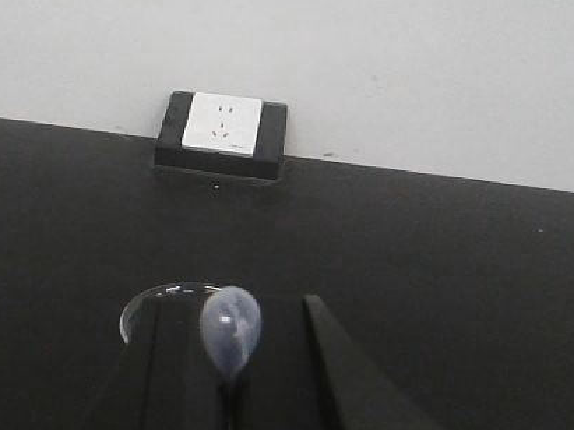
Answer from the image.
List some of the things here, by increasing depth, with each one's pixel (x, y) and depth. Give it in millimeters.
1. clear glass bowl: [130, 314]; 514 mm
2. black power outlet box: [266, 162]; 780 mm

